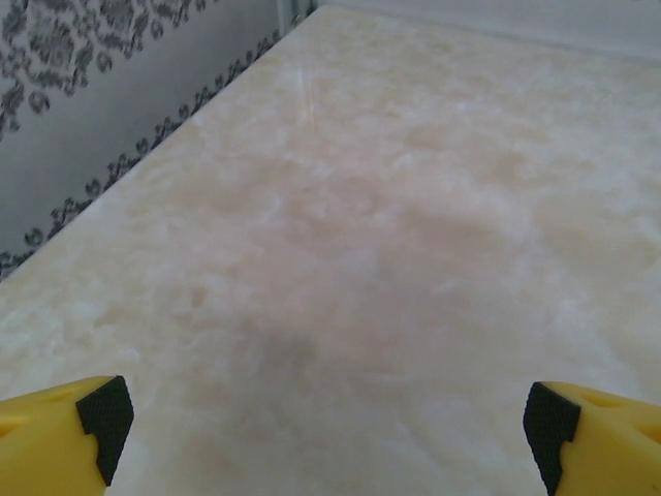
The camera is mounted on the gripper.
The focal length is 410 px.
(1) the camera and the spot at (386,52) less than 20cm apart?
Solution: No
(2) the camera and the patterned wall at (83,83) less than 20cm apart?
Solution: No
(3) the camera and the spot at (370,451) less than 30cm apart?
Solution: Yes
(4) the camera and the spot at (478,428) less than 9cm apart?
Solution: No
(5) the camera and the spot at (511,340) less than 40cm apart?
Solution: Yes
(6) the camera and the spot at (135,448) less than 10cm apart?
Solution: No
